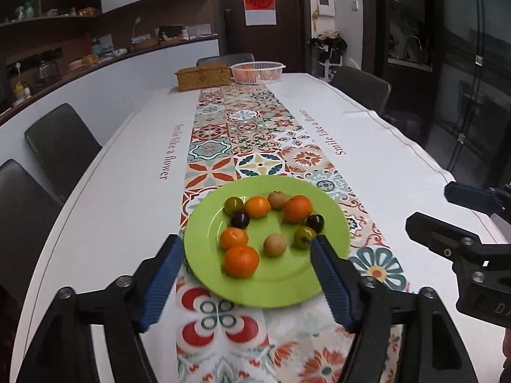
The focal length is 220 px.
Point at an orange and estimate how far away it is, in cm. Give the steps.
Pixel: (242, 258)
Edges: (224, 261), (259, 261)
Size in the image = 259 - 224 = 35 px
Actual size ≈ 3.9 cm
Distance = focal length · actual size / size in the image = 220 · 3.9 / 35 = 24.5 cm
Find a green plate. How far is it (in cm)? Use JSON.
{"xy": [282, 281], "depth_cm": 23.3}
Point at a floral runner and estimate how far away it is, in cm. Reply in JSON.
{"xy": [240, 354], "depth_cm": 17.6}
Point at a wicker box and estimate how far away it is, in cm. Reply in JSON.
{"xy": [209, 76], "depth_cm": 95.1}
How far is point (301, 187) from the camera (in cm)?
34.6
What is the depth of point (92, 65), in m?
1.37
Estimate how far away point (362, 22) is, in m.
1.39
